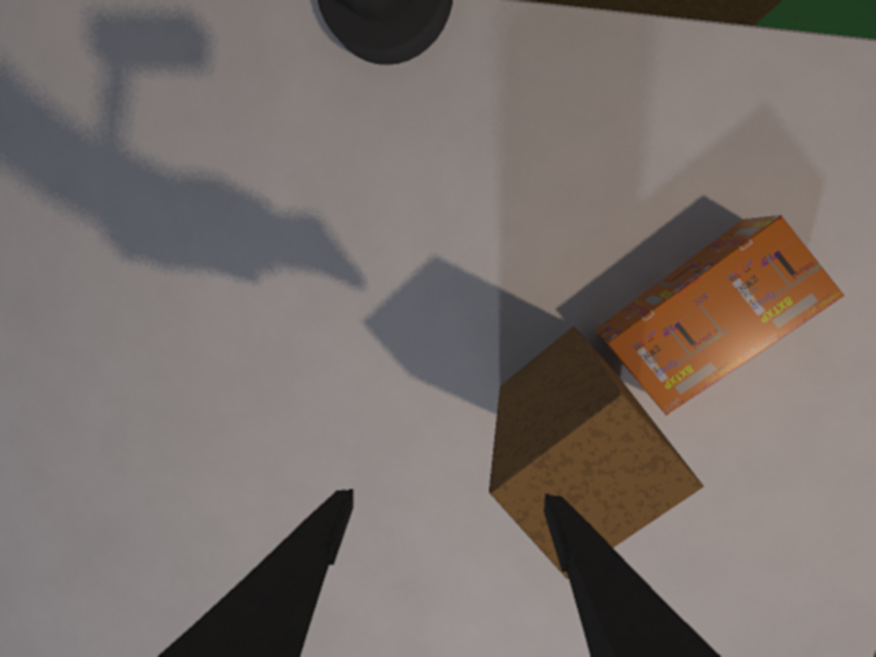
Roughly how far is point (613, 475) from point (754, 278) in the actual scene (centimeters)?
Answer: around 16.5 centimetres
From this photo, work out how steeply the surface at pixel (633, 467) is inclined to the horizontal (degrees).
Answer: around 0°
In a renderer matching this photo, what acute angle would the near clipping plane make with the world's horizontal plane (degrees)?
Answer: around 13°
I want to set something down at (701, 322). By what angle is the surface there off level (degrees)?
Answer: around 0°
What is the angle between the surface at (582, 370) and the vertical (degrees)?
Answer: around 0°
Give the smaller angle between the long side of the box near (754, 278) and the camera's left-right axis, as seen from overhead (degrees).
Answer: around 40°
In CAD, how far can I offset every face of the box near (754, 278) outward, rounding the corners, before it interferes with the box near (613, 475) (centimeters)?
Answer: around 0.7 centimetres
